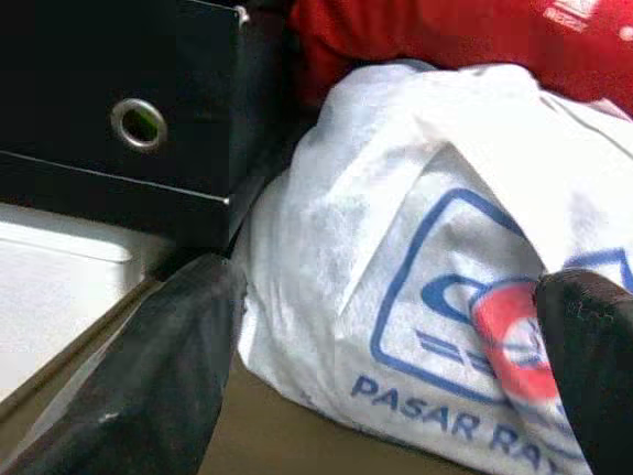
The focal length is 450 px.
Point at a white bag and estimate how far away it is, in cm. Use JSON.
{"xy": [436, 190], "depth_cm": 23.6}
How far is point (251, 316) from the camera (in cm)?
29.8
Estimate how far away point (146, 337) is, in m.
0.07
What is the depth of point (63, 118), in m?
0.24
